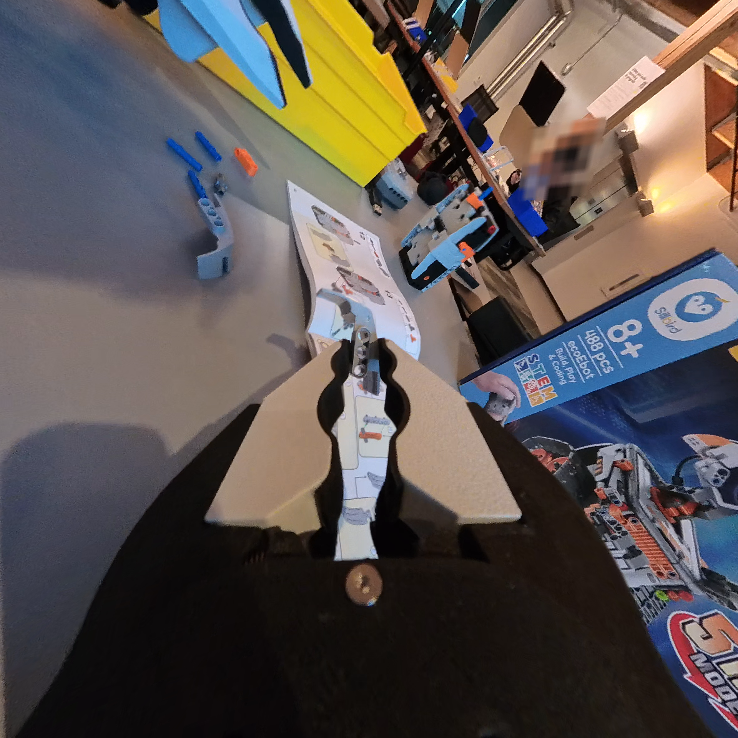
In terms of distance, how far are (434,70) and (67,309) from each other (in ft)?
11.72

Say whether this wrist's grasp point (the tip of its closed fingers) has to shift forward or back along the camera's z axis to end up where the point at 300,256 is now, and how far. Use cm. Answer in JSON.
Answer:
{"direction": "forward", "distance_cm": 11.0}

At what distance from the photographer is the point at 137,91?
22.0 centimetres

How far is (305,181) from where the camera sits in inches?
12.90

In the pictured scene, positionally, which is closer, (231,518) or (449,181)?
(231,518)

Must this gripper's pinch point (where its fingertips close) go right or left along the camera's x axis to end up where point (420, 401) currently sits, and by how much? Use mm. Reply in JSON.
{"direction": "right", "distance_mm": 17}

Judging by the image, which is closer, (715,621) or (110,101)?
(715,621)

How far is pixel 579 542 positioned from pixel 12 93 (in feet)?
0.99

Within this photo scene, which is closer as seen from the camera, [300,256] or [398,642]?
[398,642]

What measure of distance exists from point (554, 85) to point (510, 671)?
260.4 cm

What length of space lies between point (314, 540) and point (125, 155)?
0.25 meters

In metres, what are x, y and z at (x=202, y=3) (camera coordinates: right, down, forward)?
(-0.085, -0.188, 0.159)

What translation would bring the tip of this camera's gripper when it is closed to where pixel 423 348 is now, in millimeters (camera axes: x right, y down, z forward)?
(61, -9, 187)

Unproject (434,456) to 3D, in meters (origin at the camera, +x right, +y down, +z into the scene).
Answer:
(0.016, 0.022, 0.077)

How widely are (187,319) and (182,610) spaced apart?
0.507ft

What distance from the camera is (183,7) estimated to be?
173 millimetres

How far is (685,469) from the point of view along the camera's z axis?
0.20 m

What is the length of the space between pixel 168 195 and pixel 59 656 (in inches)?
8.92

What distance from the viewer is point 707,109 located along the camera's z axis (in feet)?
15.07

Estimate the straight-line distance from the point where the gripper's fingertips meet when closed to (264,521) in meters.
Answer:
0.10

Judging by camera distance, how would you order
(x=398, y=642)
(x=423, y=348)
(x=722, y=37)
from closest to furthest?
(x=398, y=642)
(x=423, y=348)
(x=722, y=37)

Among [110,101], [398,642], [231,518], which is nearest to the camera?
[398,642]

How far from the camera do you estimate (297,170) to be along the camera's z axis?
326 millimetres

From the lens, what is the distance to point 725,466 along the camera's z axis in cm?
19.0

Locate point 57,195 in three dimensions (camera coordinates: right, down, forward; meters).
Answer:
(-0.152, -0.085, 0.152)

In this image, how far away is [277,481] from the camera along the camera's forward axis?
71mm

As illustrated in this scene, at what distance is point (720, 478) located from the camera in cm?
19.0
